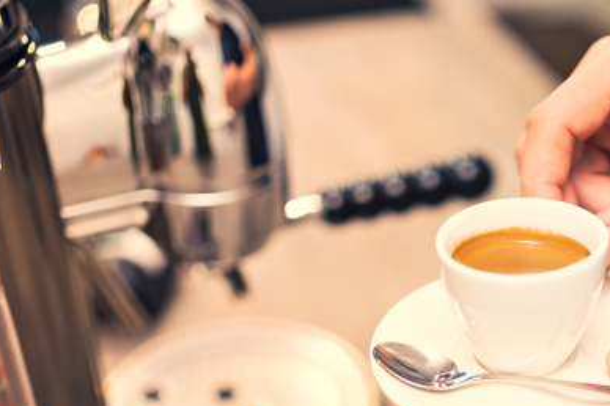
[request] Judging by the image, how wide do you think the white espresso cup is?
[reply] 6.4 centimetres
